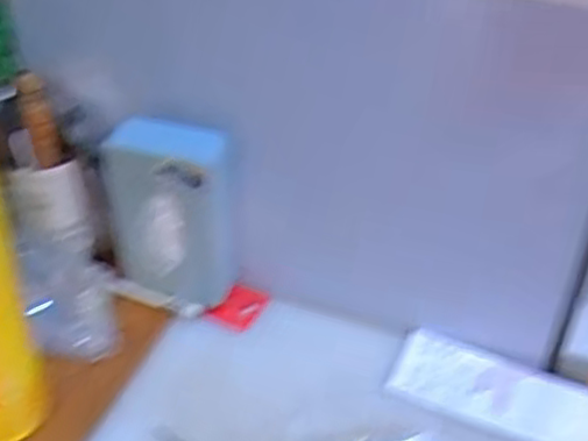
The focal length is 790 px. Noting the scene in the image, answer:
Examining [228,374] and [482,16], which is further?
[228,374]

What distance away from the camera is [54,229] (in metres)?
0.837

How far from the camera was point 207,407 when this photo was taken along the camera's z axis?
784mm

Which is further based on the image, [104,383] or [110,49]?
[110,49]

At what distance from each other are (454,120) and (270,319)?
11.49 inches

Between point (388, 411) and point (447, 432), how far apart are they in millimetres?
60

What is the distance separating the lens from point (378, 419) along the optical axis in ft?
2.580

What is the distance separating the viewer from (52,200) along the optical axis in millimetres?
821

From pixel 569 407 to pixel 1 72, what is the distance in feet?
2.216

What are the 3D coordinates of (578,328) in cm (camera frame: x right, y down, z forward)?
(30.0, 11.5, 85.9)

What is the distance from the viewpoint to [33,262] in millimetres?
773

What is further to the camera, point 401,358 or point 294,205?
point 294,205

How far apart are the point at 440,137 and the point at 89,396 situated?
440 mm

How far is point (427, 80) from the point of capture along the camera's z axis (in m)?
0.784

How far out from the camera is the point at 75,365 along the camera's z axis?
2.590ft

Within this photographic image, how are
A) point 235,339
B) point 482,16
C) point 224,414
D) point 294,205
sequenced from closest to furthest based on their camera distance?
1. point 482,16
2. point 224,414
3. point 235,339
4. point 294,205

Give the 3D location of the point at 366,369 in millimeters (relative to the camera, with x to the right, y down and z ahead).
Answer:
(75, 156, 835)

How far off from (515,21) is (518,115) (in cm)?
13.2

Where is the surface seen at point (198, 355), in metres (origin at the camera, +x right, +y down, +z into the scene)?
(-0.101, 0.143, 0.839)

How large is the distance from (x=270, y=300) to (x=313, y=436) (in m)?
0.198

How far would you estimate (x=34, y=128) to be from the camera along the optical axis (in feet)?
2.522

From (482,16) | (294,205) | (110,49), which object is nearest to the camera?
(482,16)

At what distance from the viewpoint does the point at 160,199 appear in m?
0.791
